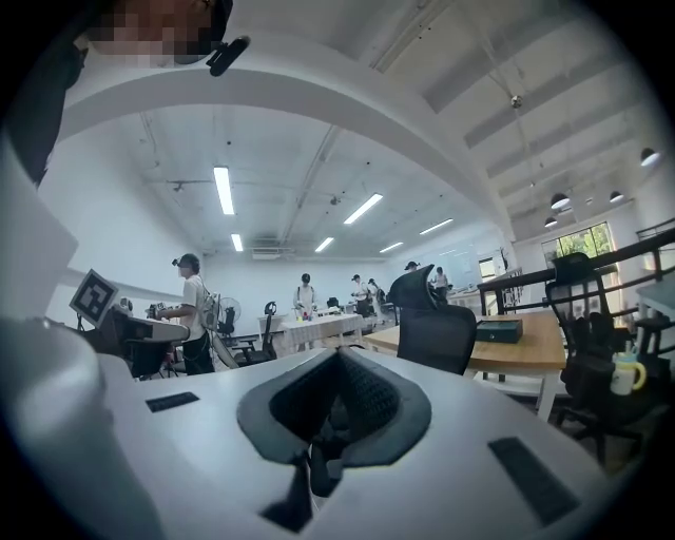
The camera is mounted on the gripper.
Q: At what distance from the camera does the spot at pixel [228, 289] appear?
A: 16 ft
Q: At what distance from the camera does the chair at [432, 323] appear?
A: 2 ft
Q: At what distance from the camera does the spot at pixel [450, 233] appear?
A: 17 ft
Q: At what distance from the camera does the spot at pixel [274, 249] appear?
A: 18 ft
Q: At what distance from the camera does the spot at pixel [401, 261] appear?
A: 22 ft
